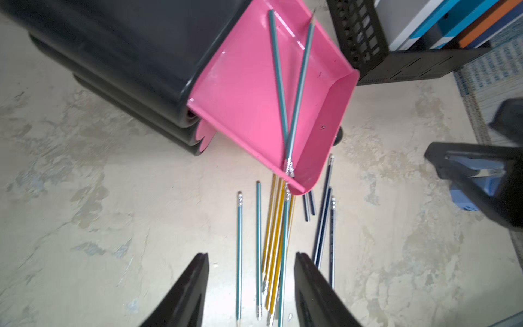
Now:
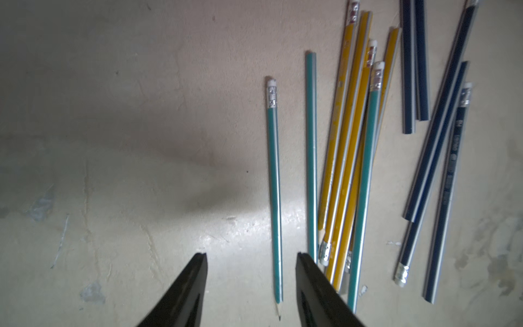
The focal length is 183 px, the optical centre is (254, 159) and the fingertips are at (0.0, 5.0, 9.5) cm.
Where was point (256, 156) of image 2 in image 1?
[231, 228]
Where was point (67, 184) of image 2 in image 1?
[137, 239]
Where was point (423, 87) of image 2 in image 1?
[311, 199]
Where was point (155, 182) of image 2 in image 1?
[179, 240]
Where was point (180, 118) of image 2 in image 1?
[197, 208]
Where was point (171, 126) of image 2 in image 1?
[192, 212]
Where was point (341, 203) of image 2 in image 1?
[273, 256]
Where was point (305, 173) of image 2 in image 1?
[255, 240]
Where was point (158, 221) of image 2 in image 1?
[177, 262]
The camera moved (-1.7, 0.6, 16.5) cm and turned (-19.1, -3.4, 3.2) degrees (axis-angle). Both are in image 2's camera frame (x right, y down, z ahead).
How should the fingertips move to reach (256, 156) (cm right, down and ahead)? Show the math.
In image 1: (231, 228)
Lens distortion: small
Without the rotation = (231, 228) rotated by (19.1, 3.4, -3.2) degrees = (245, 165)
Parallax in x = 245 − 256 = -11 px
Pixels from centre = 245 − 254 = -9 px
Depth = (focal length × move right − pixels from centre × move ahead) / parallax = (183 × (-1.7) − (-9) × 16.5) / (-11) = (-311.1 − (-148.5)) / (-11) = -162.6 / (-11) = 14.8 cm
Right of the camera = (x − centre x) × depth / focal length = (256 − 254) × 14.8 / 183 = 0.2 cm
Down from the camera = (y − centre y) × depth / focal length = (156 − 159) × 14.8 / 183 = -0.2 cm
From the fingertips = (right, down, depth) − fingertips = (0.2, -0.2, 14.8) − (0.0, 5.0, 9.5) = (0.2, -5.2, 5.3) cm
Is that point where the fingertips would close? no
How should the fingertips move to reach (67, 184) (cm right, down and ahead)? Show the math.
In image 1: (137, 239)
Lens distortion: small
Without the rotation = (137, 239) rotated by (19.1, 3.4, -3.2) degrees = (163, 177)
Parallax in x = 163 − 67 = 96 px
Pixels from centre = 163 − 254 = -91 px
Depth = (focal length × move right − pixels from centre × move ahead) / parallax = (183 × (-1.7) − (-91) × 16.5) / 96 = (-311.1 − (-1501.5)) / 96 = 1190.4 / 96 = 12.4 cm
Right of the camera = (x − centre x) × depth / focal length = (67 − 254) × 12.4 / 183 = -12.7 cm
Down from the camera = (y − centre y) × depth / focal length = (184 − 159) × 12.4 / 183 = 1.7 cm
From the fingertips = (right, down, depth) − fingertips = (-12.7, 1.7, 12.4) − (0.0, 5.0, 9.5) = (-12.7, -3.3, 2.9) cm
Is that point where the fingertips would close? no
